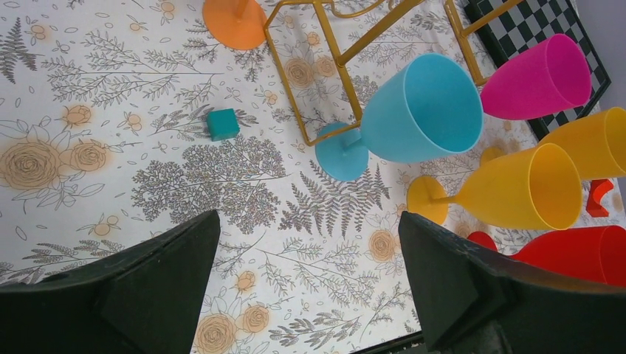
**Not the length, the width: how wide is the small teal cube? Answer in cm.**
3.0 centimetres

